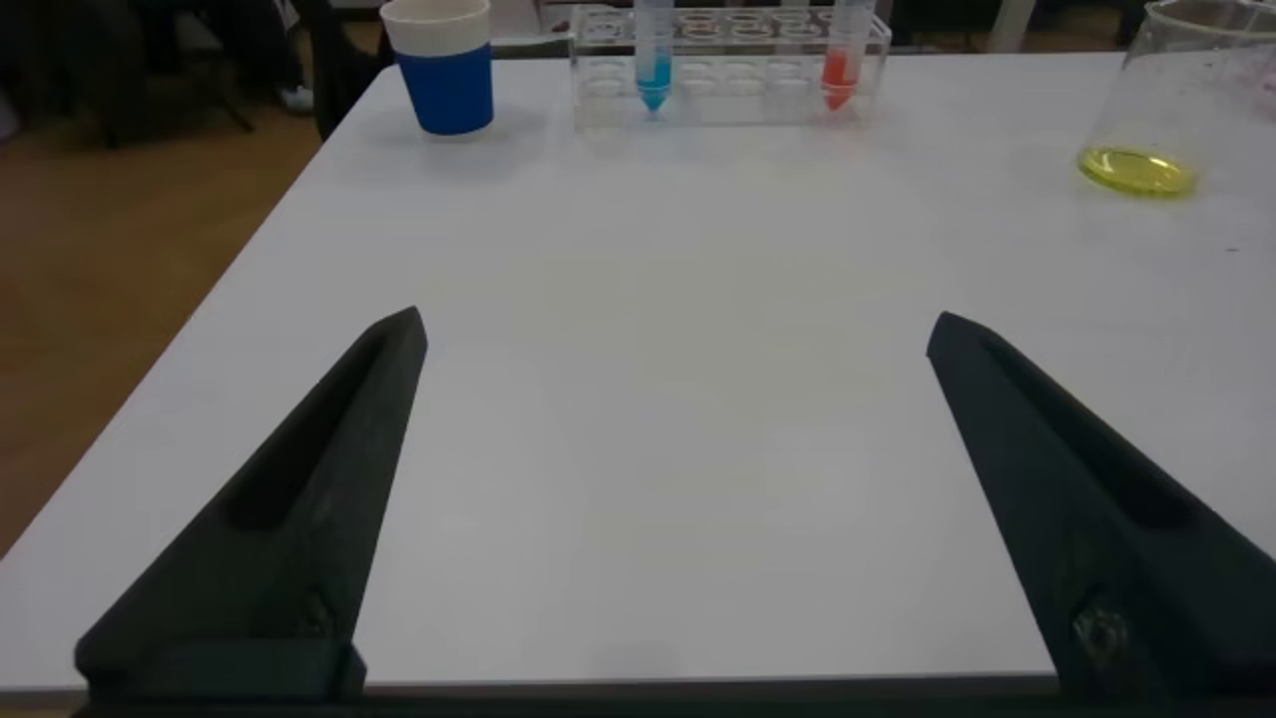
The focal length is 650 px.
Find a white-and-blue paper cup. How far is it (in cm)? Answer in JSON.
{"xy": [441, 36], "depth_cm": 44.1}
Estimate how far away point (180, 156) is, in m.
2.081
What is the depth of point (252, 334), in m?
0.340
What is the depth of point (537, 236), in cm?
40.7
